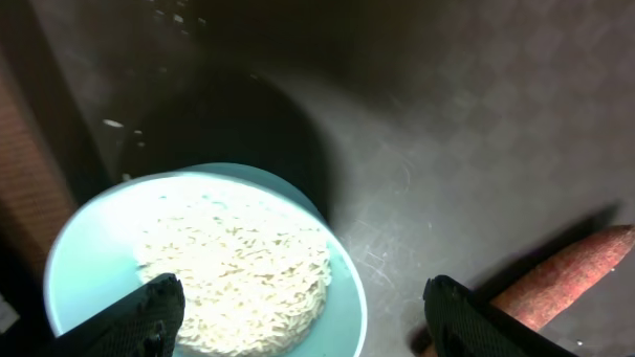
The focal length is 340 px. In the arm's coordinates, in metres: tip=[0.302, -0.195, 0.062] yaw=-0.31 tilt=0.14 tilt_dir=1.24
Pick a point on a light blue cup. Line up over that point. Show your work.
Light blue cup: pixel (92, 266)
Spot straight below the gripper: (300, 205)
Offset right in the image: about -0.085 m
Offset up in the image: about -0.018 m
Image right, in the arm's axes = (cos(yaw), sin(yaw)) = (cos(-0.31), sin(-0.31)) = (0.952, -0.305)
Image up, in the arm's axes = (-sin(yaw), cos(yaw)) = (0.305, 0.952)
Move = offset right * image right + offset up * image up = -0.085 * (0.952, -0.305) + (-0.018) * (0.305, 0.952) = (-0.086, 0.009) m
New position = tip + move = (0.302, -0.195) + (-0.086, 0.009) = (0.216, -0.186) m
Distance to move = sqrt((-0.086)^2 + 0.009^2) = 0.086 m
Lined up to begin with (within 0.02 m)? 0.086 >= 0.02, so no
